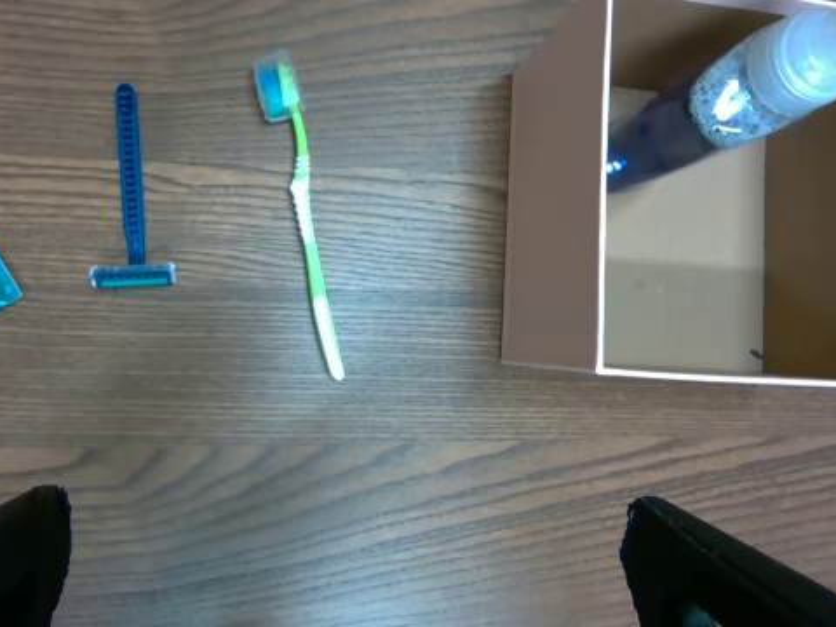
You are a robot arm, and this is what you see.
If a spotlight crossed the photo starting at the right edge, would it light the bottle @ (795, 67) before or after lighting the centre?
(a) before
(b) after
(a) before
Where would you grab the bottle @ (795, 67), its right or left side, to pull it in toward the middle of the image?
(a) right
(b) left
(b) left
